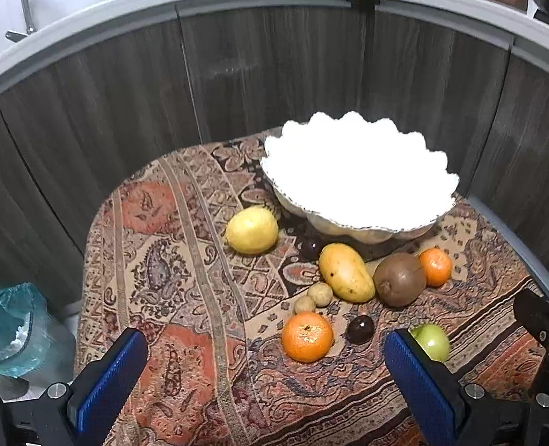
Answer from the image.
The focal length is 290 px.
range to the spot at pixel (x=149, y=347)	263 millimeters.
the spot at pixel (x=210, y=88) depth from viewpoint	555 millimeters.
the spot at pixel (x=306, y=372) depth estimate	241 millimeters.
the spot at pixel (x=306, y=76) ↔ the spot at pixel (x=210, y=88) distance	232 millimeters.
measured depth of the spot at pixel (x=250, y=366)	249 millimeters.
